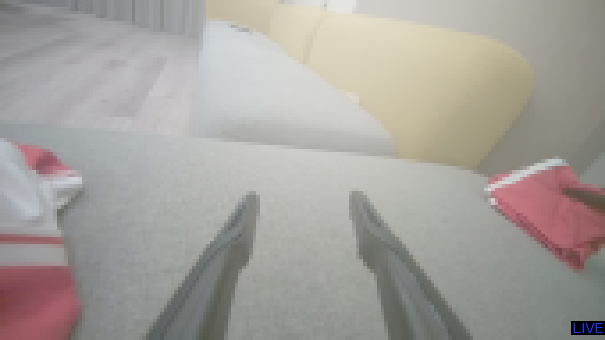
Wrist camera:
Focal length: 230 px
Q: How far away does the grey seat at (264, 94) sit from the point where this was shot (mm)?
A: Approximately 587 millimetres.
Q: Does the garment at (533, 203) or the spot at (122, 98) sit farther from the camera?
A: The spot at (122, 98).
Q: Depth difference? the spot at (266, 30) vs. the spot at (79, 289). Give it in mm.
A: Approximately 2257 millimetres.
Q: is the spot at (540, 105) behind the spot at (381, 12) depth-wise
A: No.
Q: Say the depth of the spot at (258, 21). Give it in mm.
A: Approximately 2325 millimetres.
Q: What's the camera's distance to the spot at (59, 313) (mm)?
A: Approximately 101 millimetres.
